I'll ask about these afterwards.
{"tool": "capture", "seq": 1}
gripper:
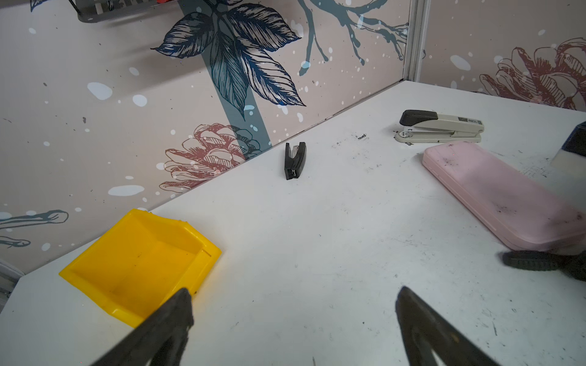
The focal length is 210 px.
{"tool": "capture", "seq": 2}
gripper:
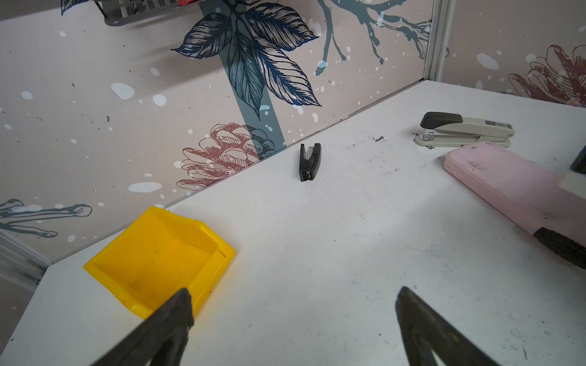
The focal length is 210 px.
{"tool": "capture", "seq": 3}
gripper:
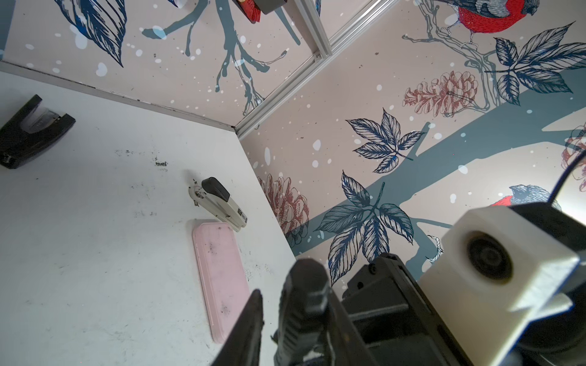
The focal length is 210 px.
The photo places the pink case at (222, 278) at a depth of 389 mm.
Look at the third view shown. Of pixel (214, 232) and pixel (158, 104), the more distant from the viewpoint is pixel (158, 104).
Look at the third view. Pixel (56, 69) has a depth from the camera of 366 mm.
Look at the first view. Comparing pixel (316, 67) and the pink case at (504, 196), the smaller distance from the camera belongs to the pink case at (504, 196).
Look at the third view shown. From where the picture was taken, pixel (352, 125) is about 663 mm away.
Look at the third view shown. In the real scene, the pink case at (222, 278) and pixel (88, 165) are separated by 282 mm, point to point.
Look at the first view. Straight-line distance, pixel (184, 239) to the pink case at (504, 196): 472 mm.
